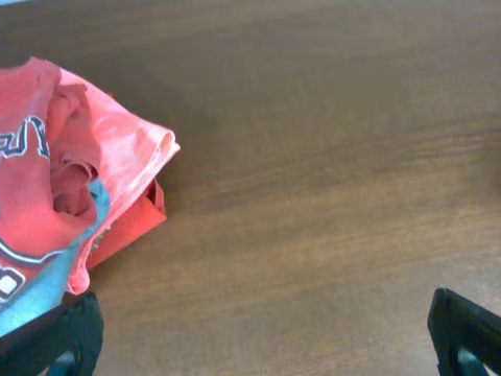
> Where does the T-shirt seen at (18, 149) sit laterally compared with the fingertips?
For the T-shirt seen at (18, 149): 17.8 centimetres left.
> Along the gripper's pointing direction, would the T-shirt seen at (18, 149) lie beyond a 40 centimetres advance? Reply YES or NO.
NO
